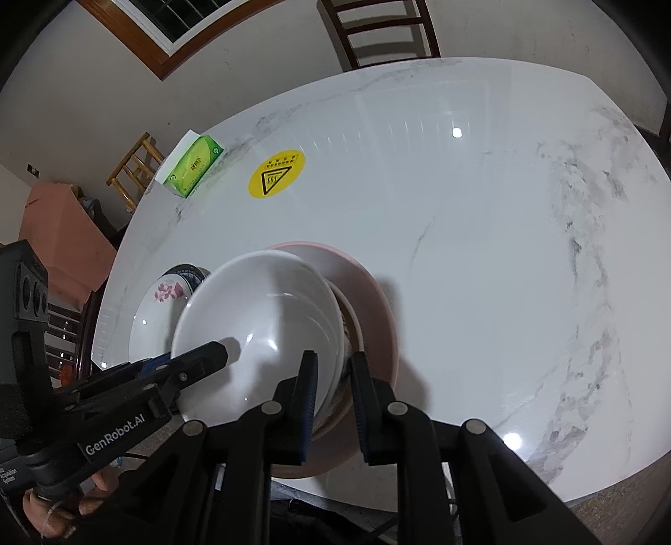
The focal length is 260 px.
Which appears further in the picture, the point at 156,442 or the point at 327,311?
the point at 156,442

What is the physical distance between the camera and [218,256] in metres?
0.330

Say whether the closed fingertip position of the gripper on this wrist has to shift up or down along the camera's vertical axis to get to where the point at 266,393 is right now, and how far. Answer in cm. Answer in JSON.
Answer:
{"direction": "down", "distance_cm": 3.4}

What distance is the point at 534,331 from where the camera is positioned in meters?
0.158

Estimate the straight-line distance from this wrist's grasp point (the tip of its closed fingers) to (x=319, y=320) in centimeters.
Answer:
3.1

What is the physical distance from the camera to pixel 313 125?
1.204 feet

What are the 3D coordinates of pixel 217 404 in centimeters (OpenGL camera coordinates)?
(-7.6, -7.6, -14.8)

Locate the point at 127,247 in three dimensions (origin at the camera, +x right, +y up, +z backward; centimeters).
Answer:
(-56.1, 11.6, -53.9)

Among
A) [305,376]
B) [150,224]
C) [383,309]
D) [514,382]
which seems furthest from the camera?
[150,224]

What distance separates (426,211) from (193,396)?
0.825 ft

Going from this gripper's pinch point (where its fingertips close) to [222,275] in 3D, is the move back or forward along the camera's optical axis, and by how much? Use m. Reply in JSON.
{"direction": "forward", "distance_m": 0.024}

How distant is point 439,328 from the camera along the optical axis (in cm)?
19.2

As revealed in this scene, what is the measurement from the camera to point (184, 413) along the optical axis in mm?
127

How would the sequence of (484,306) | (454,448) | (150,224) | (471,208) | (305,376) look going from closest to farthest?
1. (454,448)
2. (305,376)
3. (484,306)
4. (471,208)
5. (150,224)

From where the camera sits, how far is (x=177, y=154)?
41.2 centimetres

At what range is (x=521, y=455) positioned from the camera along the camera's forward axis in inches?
5.01

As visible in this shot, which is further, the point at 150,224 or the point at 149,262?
the point at 150,224

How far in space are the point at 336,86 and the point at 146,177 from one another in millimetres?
1445

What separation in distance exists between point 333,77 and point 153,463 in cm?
64.8

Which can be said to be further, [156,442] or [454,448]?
[156,442]

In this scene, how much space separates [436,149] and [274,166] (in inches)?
9.40

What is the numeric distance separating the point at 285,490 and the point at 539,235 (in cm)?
35.0

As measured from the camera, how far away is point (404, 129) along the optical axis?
28.5 cm

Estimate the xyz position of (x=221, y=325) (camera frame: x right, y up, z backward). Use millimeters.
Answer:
(-76, -25, -166)

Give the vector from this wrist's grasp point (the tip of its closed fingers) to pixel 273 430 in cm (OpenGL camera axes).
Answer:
(-1.9, -0.7, 6.0)

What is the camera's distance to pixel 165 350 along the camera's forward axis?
29.8cm

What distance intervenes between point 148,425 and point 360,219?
0.813 feet
